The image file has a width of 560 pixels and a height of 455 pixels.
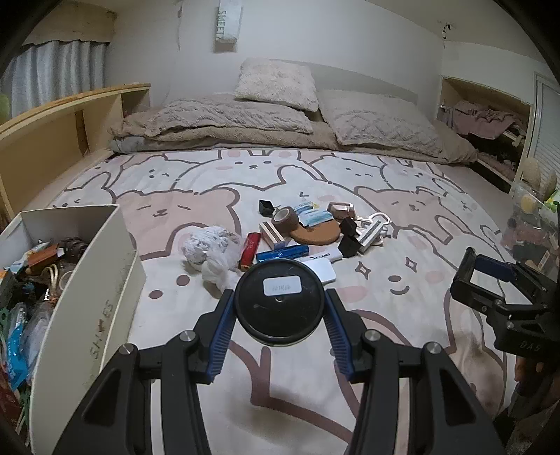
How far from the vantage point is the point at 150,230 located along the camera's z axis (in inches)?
13.84

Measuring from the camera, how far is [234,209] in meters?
0.430

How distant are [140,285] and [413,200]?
650 mm

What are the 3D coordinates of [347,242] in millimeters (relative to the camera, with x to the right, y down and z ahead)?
(107, 3, 322)

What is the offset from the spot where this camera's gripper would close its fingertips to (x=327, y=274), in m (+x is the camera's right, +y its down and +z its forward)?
(0.068, 0.012, 0.155)

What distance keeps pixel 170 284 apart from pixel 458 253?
1.771 feet

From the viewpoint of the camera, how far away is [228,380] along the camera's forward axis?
0.172 metres

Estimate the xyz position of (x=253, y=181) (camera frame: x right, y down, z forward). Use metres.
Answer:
(-0.061, -0.148, 0.524)

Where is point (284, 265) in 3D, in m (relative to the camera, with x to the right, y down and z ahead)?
(0.004, 0.014, 0.120)

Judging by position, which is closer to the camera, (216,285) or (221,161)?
(216,285)

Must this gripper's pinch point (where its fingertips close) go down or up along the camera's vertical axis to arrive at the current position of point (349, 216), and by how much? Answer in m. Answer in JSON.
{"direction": "up", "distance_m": 0.076}

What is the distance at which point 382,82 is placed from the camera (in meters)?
0.965

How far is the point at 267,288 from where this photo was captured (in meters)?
0.111

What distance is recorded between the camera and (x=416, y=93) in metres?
1.004

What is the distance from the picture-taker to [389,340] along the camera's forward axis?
70 mm

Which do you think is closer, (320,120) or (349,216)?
(349,216)

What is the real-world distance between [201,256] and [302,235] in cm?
16.5

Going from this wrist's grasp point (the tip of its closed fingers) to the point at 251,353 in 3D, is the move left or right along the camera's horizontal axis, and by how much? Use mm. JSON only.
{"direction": "left", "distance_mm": 27}

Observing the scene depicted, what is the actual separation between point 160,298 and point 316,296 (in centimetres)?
22.4

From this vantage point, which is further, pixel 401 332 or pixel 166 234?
pixel 166 234

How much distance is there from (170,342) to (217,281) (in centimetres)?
18.0

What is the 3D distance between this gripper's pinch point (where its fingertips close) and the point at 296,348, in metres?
0.113

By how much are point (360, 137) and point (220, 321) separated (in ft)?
3.040

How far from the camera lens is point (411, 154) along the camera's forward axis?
32.34 inches

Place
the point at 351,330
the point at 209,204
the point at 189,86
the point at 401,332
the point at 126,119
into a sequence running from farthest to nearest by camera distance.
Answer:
the point at 189,86 > the point at 126,119 > the point at 209,204 > the point at 401,332 > the point at 351,330

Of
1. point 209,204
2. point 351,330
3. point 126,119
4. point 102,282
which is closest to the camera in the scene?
point 351,330

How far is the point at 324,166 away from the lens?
0.620 meters
